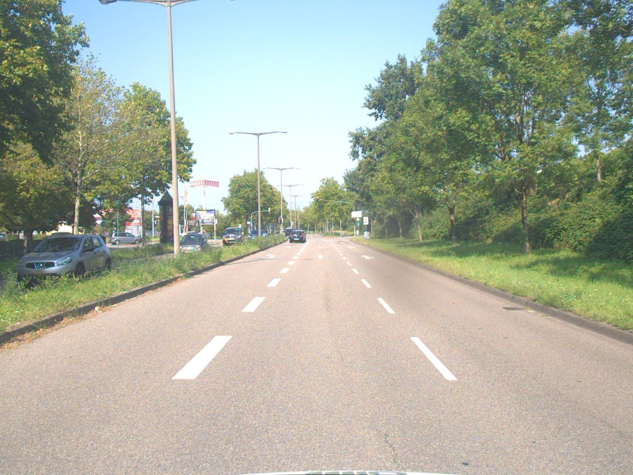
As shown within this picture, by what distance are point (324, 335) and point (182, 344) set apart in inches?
87.0

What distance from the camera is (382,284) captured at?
19715 mm

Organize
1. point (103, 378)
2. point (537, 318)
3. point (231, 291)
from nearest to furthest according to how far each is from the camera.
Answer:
point (103, 378), point (537, 318), point (231, 291)

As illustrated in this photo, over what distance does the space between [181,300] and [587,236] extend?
55.0 ft

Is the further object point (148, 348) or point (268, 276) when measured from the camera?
point (268, 276)

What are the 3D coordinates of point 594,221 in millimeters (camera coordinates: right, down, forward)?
(11639, -648, 26605)

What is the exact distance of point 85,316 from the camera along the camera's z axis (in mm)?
12003

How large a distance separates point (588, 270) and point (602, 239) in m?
6.76

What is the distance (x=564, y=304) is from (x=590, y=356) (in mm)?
4279

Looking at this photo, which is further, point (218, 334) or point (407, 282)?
point (407, 282)

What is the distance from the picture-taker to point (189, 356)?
818cm

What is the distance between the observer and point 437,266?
26062mm

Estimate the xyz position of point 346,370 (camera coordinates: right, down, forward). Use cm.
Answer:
(35, 147, 745)

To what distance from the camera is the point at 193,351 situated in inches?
336

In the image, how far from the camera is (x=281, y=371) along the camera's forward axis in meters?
7.39

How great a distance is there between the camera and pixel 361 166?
78.3 m

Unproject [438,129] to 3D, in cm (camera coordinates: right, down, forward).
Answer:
(512, -432, 2673)

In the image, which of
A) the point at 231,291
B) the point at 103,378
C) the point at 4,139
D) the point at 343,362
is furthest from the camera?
the point at 4,139

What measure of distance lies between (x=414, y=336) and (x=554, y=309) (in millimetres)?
4035

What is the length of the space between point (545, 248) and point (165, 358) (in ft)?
83.1

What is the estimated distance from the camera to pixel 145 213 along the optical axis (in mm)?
53496

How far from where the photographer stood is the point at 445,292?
17.5m

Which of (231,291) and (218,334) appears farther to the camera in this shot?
(231,291)
